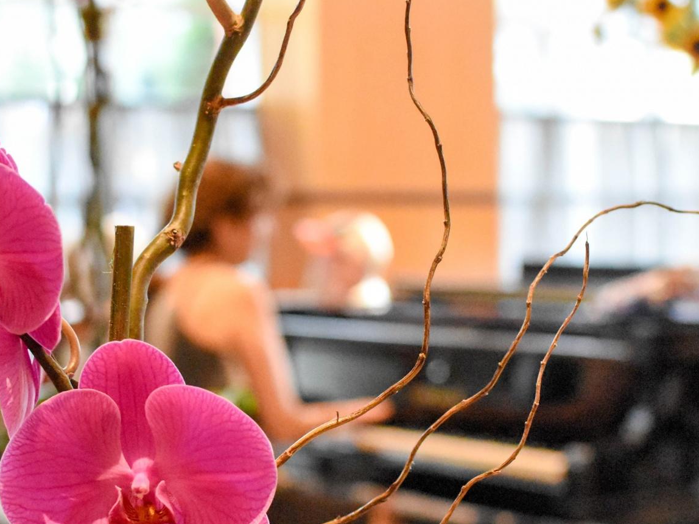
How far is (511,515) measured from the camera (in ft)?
10.6

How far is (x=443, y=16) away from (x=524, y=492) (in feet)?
18.3

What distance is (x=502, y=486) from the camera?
3.25 m

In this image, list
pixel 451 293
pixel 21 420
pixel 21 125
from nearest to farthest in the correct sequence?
pixel 21 420 < pixel 451 293 < pixel 21 125

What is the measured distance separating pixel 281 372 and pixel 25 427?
279 cm

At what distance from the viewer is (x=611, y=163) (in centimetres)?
993

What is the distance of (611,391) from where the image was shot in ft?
10.2

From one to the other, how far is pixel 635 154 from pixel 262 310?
7.49m

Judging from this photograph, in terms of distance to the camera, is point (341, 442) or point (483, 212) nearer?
point (341, 442)

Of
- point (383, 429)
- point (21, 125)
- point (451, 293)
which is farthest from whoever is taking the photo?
point (21, 125)

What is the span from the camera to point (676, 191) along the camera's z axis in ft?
33.4

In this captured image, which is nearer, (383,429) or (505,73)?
(383,429)

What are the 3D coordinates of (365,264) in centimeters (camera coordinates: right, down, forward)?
(6, 1, 494)

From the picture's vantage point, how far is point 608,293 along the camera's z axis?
345 cm

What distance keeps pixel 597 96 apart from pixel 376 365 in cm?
672

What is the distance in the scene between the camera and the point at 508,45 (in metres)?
9.57

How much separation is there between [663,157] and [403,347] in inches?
278

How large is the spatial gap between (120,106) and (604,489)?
18.4 feet

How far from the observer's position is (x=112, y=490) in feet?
1.15

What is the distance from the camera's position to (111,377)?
13.4 inches

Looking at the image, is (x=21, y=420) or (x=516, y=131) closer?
(x=21, y=420)

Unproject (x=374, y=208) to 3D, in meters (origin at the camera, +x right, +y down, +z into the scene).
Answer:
(0.16, -0.34, 8.08)

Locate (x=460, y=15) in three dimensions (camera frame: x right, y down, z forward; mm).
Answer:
(721, -1601, 8394)
